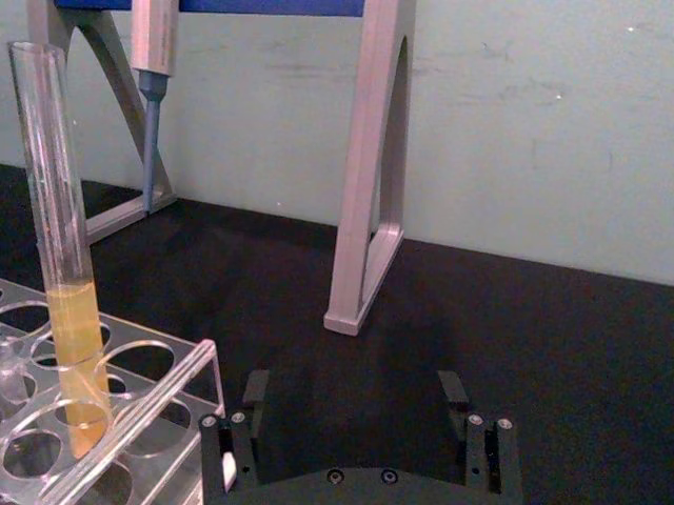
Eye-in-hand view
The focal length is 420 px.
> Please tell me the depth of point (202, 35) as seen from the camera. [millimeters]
about 423 millimeters
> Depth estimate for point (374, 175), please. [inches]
about 10.5 inches
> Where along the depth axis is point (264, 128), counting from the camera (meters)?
about 0.446 meters
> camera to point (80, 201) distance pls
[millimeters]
about 167 millimeters
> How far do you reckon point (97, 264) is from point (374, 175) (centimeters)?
about 26.8 centimeters
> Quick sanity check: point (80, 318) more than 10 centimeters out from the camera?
yes
